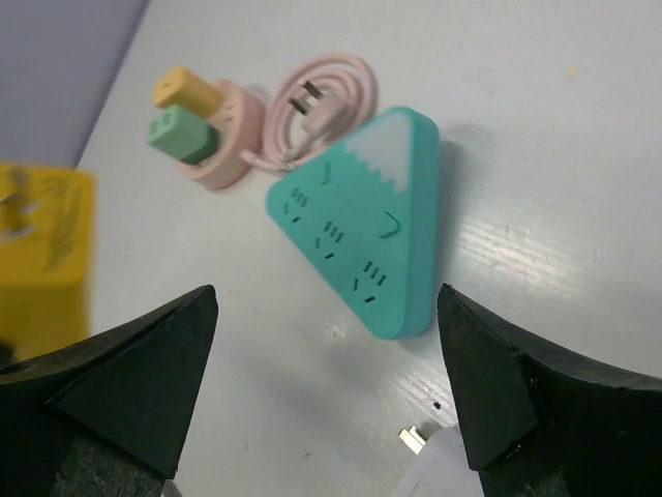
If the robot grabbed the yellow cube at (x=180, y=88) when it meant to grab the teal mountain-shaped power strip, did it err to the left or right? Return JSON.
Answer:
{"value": "left"}
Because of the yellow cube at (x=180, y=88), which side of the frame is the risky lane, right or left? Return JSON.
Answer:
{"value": "left"}
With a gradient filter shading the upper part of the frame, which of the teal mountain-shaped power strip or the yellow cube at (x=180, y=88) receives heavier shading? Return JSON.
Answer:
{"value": "the yellow cube"}
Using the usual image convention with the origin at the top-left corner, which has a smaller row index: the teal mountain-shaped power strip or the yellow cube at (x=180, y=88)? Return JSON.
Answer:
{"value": "the yellow cube"}
